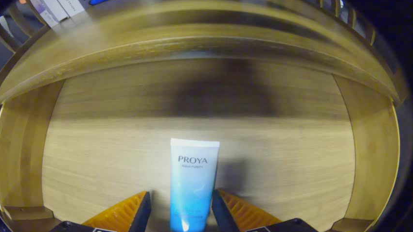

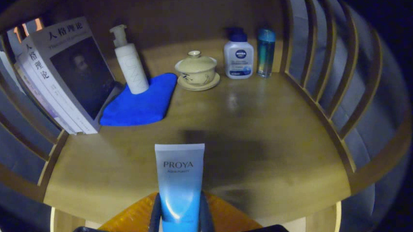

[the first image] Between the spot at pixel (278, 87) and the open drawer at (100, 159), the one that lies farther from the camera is the spot at pixel (278, 87).
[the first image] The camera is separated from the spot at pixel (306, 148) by 17.3 centimeters.
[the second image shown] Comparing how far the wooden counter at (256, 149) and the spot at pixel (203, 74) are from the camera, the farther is the spot at pixel (203, 74).
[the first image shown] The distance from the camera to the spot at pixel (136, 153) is 15.8 centimeters.
